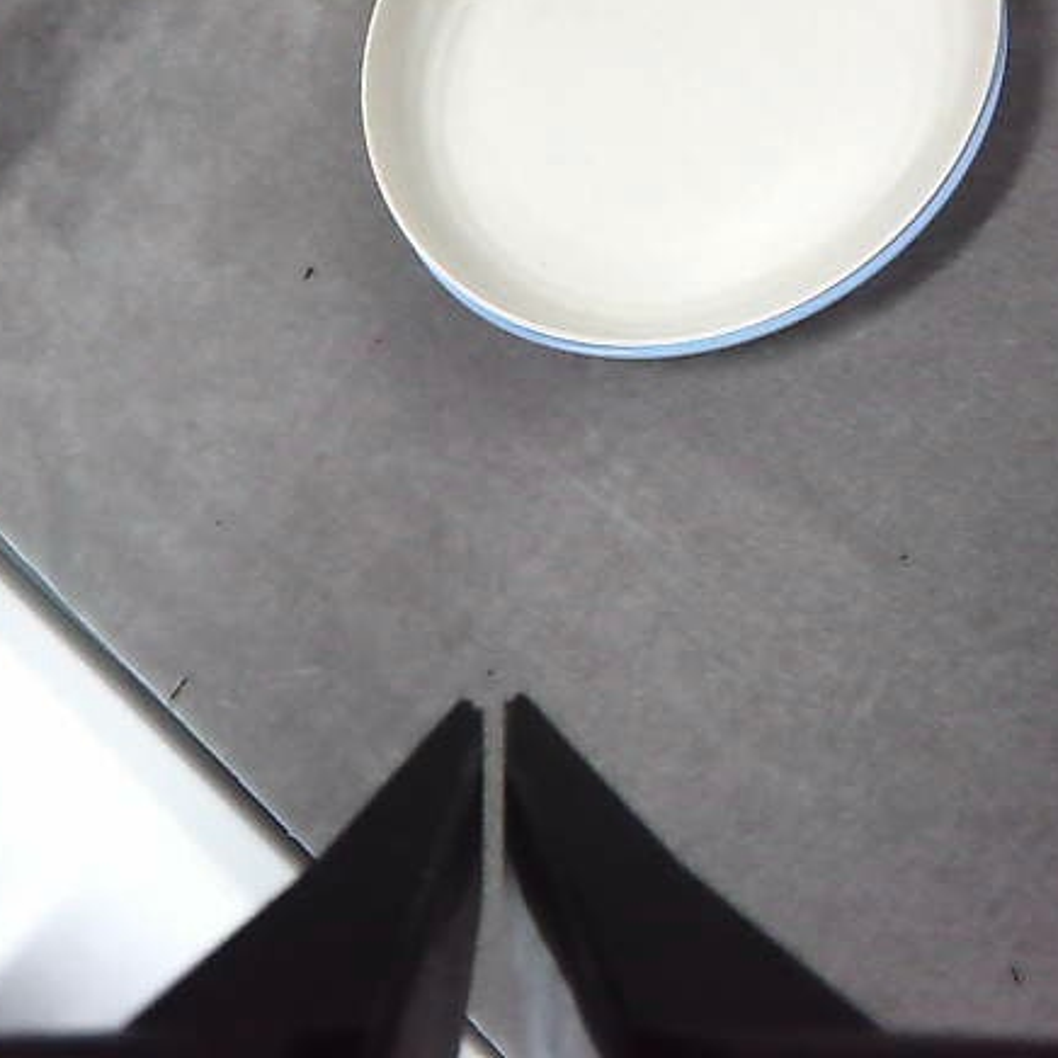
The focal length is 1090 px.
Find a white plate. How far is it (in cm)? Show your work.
Position in the image: (666, 117)
Edges: (365, 124), (986, 124)
Apparent size = 986 - 365 = 621 px
Physical size ≈ 20.1 cm
Depth = focal length · physical size / apparent size = 1090 · 20.1 / 621 = 35.3 cm
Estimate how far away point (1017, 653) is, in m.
0.295
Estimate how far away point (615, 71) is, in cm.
38.0
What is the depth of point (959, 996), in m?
0.279
